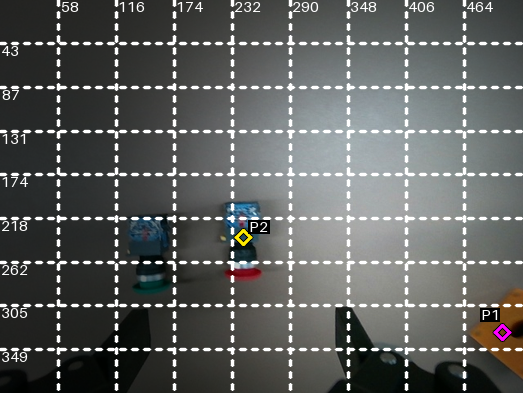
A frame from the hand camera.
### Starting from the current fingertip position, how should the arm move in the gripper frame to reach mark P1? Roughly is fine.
right: 0.25 m, down: 0.09 m and forward: 0.14 m

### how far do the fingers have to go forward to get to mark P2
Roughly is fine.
0.15 m

